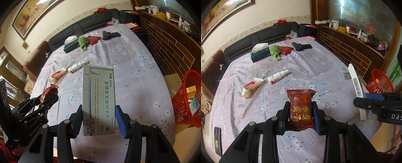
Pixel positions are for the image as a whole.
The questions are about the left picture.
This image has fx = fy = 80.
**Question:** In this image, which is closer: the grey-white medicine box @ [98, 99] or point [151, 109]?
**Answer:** The grey-white medicine box @ [98, 99].

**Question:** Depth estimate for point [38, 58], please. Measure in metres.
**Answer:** Around 1.285 metres.

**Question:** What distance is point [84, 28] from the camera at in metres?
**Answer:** Around 1.150 metres.

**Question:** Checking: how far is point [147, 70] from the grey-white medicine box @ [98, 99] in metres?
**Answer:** Around 0.218 metres.

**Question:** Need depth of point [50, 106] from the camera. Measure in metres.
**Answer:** Around 0.131 metres.

